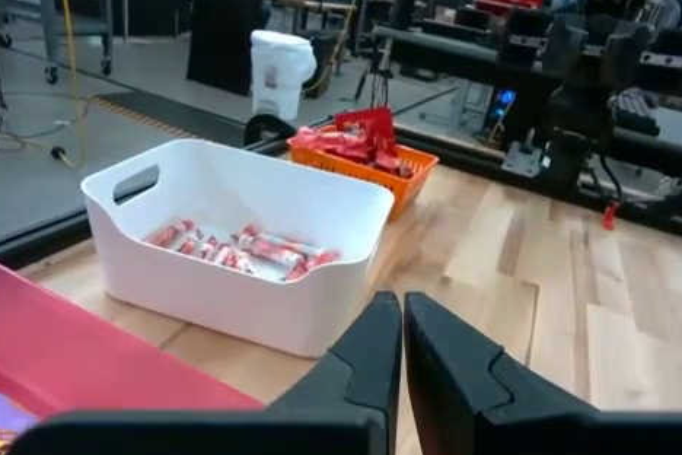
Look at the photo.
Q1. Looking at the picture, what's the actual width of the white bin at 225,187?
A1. Somewhere near 18.5 centimetres.

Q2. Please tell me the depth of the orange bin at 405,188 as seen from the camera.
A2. Its depth is about 49.0 centimetres.

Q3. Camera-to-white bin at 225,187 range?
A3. About 41.8 centimetres.

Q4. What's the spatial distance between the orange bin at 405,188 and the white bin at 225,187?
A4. Close to 18.2 centimetres.

